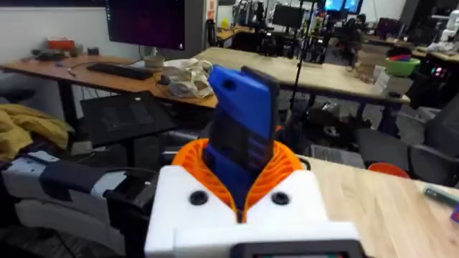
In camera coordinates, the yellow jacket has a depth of 51.5 inches.
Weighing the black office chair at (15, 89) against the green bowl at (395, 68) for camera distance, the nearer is the black office chair.
